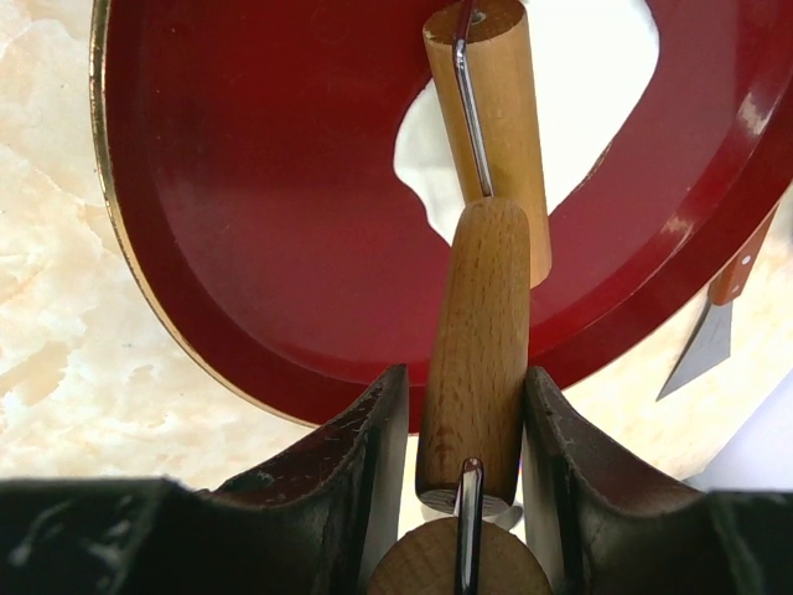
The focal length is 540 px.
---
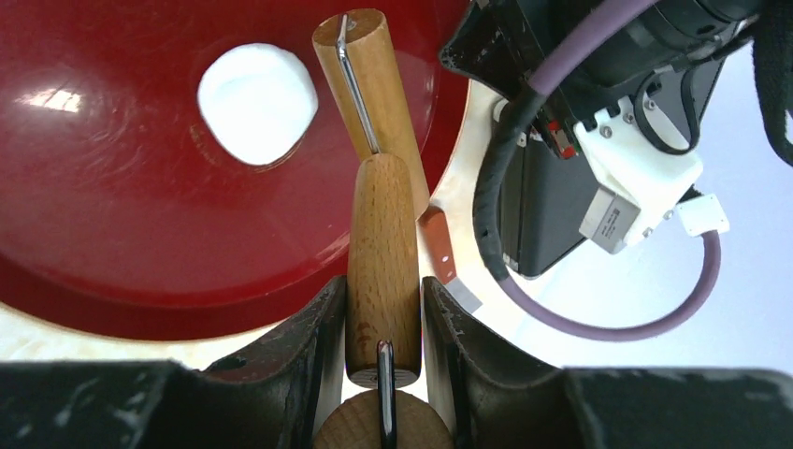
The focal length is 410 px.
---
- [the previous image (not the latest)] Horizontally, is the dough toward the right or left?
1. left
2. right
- 2. right
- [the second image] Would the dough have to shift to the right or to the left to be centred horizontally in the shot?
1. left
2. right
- 2. right
